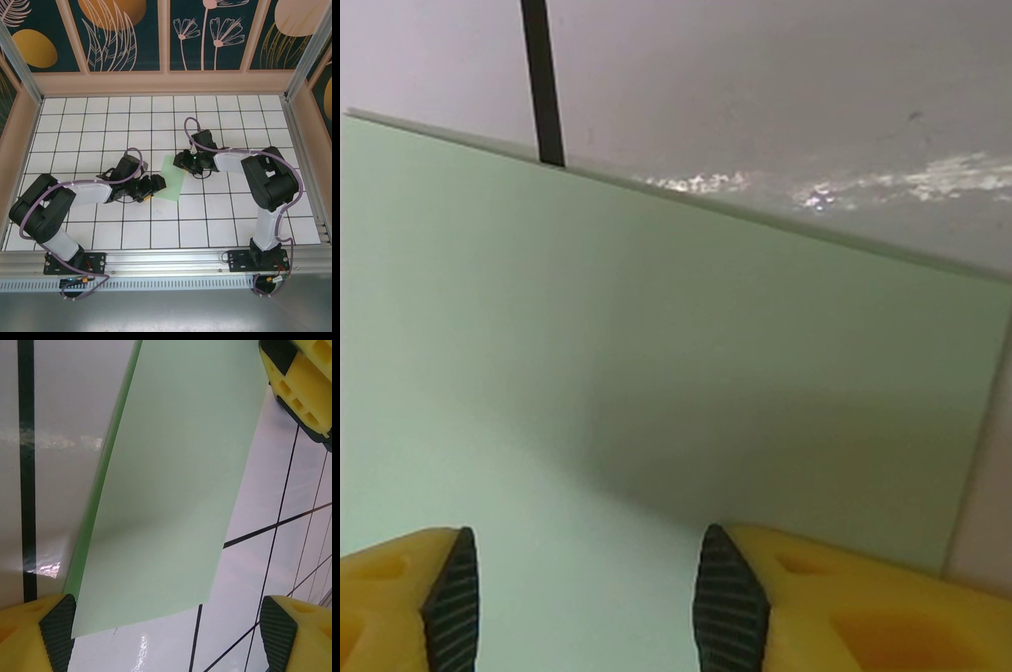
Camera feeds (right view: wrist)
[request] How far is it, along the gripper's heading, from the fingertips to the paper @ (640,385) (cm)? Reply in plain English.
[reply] Only counting the approach direction, the paper @ (640,385) is forward of the fingertip plane by 1.1 cm.
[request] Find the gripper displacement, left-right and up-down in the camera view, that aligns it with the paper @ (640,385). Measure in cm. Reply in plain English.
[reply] The sideways and vertical offset from the gripper's axis to the paper @ (640,385) is 0.5 cm right and 1.8 cm up.
